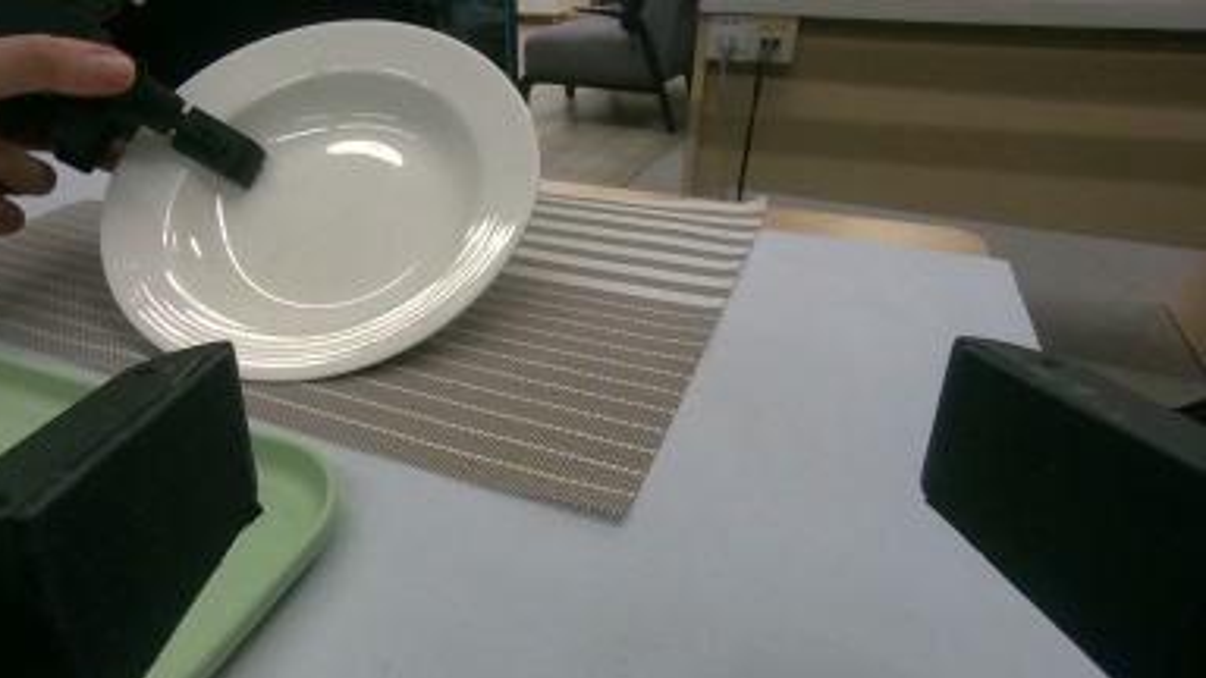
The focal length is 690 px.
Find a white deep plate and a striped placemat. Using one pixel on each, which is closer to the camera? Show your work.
White deep plate: at (315, 268), depth: about 32.6 cm
Striped placemat: at (529, 403), depth: about 26.8 cm
Compare the depths: 26.8 < 32.6
Closer: striped placemat
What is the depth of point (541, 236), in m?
0.409
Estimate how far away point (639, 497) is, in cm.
22.4
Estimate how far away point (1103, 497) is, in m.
0.073
